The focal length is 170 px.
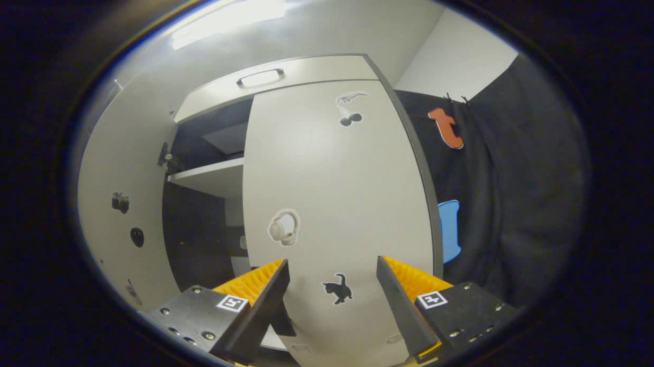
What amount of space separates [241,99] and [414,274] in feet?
1.344

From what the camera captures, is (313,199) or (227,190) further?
(227,190)

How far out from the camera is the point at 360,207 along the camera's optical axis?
0.208 m

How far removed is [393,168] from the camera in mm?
219

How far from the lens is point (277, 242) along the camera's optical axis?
19.8cm

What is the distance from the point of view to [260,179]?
221 millimetres

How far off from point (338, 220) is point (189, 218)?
379mm

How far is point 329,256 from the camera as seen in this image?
0.193m

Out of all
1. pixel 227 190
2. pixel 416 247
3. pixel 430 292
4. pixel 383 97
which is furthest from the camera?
pixel 227 190

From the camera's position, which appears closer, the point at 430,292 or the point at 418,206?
the point at 430,292

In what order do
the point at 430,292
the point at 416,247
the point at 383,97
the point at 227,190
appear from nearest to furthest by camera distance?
the point at 430,292 < the point at 416,247 < the point at 383,97 < the point at 227,190

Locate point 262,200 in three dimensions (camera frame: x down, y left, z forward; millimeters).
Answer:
(26, 86, 213)

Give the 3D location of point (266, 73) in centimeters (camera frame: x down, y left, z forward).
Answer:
(-28.9, 14.0, 29.7)

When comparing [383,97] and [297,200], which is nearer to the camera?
[297,200]

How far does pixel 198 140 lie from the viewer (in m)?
0.373

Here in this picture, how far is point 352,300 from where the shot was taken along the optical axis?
17.5cm

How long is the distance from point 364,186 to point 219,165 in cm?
26.0

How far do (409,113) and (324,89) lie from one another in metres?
0.576

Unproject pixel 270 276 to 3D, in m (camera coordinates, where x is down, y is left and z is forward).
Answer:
(0.080, 0.044, 0.107)

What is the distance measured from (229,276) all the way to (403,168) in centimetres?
58.6

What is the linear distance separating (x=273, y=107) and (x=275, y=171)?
0.136 m

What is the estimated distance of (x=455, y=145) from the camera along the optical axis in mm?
609

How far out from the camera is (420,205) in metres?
0.205
